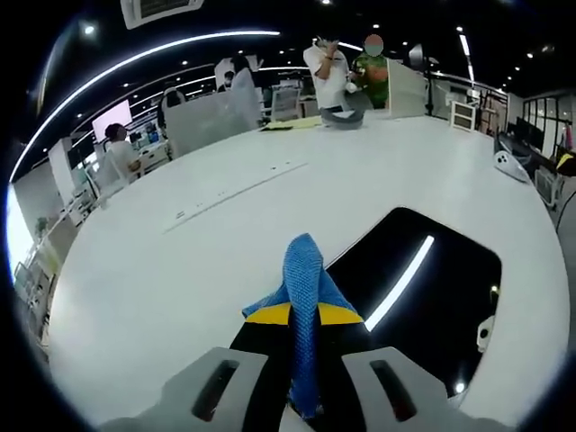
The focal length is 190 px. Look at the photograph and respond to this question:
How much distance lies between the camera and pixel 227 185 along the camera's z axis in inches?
13.16

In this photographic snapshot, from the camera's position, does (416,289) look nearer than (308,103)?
Yes

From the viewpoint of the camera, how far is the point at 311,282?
113 mm

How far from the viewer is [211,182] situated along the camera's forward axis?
14.33 inches

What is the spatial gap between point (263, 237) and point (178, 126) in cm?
89.2

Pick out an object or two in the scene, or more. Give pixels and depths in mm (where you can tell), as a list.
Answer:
- blue cleaning cloth (303,279): 115 mm
- white table (161,270): 179 mm
- dark mirror (423,287)

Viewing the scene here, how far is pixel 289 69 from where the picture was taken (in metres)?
4.39

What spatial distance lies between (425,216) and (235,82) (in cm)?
239.1

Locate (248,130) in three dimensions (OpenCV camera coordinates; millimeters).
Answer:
(-274, -491, 928)

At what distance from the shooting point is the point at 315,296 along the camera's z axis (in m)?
0.11

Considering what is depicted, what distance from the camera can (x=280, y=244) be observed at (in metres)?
0.20

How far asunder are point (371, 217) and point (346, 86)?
58.63 inches

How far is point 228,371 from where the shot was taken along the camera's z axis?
0.164 ft

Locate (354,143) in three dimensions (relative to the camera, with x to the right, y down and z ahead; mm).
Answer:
(145, -203, 459)

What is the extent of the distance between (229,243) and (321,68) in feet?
5.03

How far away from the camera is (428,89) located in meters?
1.25

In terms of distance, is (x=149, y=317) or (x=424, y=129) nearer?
(x=149, y=317)

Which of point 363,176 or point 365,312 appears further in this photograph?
point 363,176
